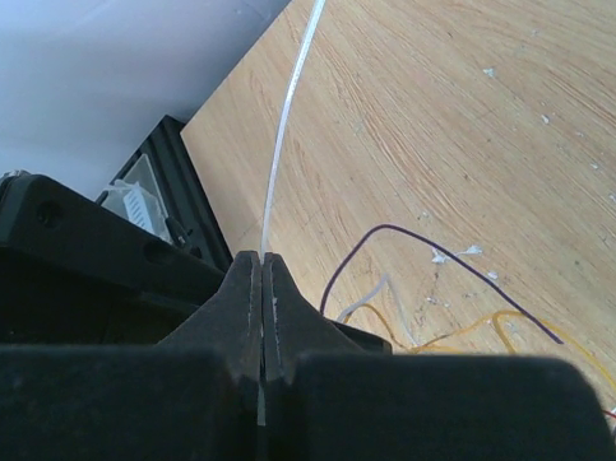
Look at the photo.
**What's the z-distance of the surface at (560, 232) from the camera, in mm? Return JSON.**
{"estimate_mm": 357}

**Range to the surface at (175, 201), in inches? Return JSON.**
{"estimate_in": 25.6}

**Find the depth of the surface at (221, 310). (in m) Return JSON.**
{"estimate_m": 0.097}

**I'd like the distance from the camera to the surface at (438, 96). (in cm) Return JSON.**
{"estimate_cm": 44.7}

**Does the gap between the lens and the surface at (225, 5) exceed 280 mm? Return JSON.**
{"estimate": true}

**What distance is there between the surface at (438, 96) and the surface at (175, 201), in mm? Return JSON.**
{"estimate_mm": 365}

